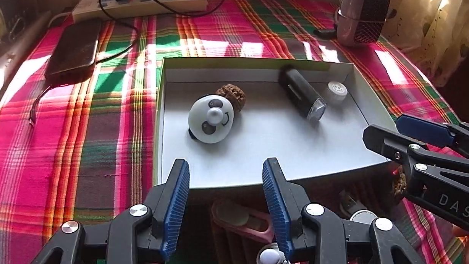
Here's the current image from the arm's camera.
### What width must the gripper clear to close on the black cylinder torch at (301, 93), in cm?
2.7 cm

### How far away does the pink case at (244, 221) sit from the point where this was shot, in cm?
14.5 cm

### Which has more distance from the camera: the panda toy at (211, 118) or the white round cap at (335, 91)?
the white round cap

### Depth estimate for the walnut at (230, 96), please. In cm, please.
22.5 cm

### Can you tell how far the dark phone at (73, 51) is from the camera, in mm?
276 mm

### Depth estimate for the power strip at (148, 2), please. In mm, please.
375 mm

